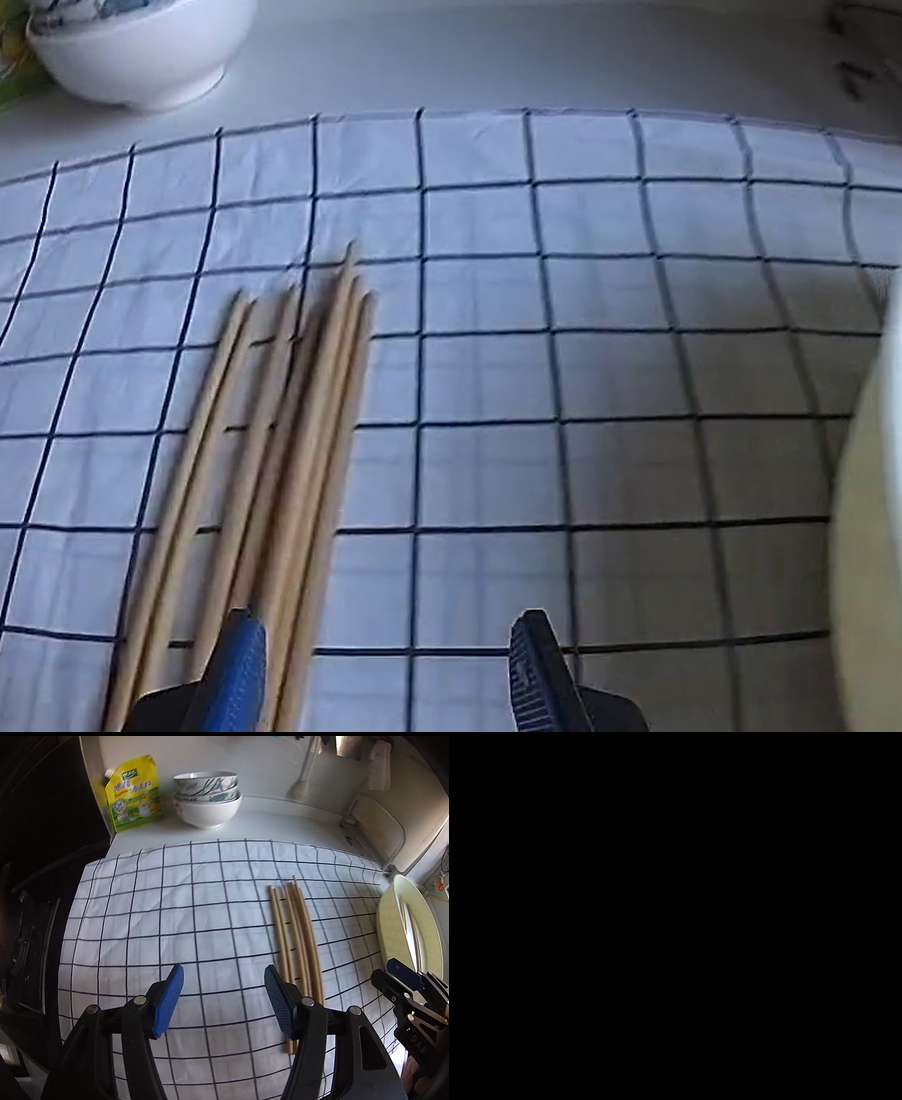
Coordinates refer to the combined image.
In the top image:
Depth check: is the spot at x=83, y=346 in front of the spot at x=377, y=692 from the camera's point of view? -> Nope.
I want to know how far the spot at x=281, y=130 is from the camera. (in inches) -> 12.7
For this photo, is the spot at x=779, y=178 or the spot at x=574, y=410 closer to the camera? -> spot at x=574, y=410
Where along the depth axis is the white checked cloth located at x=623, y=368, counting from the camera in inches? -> 10.1
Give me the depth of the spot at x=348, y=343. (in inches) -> 10.4
